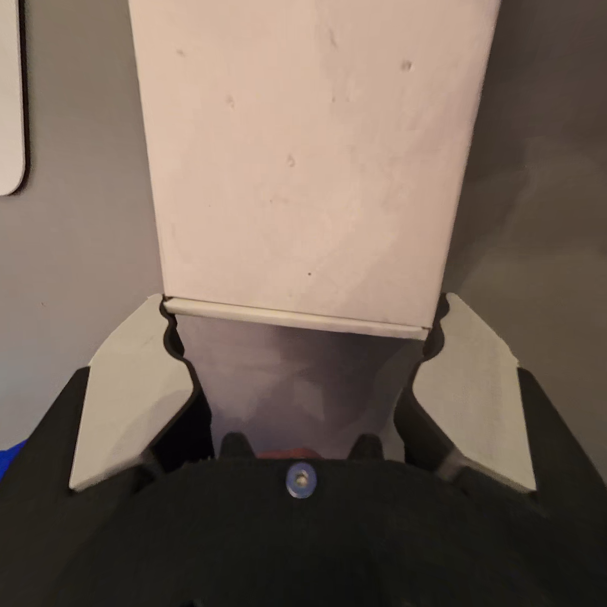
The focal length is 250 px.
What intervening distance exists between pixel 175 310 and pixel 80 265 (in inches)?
5.05

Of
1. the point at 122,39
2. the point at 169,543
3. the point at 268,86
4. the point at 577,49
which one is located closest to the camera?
the point at 169,543

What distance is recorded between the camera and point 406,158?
7.1 cm

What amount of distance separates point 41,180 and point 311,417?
0.761 ft

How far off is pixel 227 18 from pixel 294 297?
3.10 inches

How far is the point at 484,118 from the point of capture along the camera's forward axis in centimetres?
11.0

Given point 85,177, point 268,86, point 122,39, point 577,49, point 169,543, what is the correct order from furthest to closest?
point 85,177 > point 122,39 > point 577,49 > point 268,86 > point 169,543

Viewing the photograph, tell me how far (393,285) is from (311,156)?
47mm

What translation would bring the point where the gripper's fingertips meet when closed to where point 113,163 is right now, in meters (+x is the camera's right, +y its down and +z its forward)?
(-0.112, -0.072, 0.007)

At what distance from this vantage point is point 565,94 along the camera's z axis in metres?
0.10

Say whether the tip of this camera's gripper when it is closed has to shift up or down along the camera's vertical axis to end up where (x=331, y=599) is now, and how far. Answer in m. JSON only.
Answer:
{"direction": "down", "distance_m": 0.053}

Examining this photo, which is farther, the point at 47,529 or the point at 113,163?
the point at 113,163

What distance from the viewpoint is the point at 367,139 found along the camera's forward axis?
71 millimetres

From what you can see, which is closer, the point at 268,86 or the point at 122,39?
the point at 268,86

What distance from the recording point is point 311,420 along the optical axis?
0.572 ft

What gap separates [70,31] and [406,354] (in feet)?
0.82

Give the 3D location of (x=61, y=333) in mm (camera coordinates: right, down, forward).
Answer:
(-188, 23, 197)

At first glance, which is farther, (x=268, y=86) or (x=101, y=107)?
(x=101, y=107)

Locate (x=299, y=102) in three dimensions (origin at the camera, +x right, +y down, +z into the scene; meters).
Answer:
(-0.001, -0.056, 0.071)

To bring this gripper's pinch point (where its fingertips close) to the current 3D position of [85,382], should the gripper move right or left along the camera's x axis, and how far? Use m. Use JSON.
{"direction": "left", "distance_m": 0.062}

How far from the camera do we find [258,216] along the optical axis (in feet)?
0.27

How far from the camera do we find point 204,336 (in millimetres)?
172

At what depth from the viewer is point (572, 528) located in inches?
1.81

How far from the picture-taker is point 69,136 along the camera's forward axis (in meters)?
0.15

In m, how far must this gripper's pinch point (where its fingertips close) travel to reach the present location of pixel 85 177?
0.15

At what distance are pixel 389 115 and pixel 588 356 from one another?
15.5 cm

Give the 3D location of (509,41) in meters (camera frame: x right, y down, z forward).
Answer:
(0.083, -0.105, 0.102)
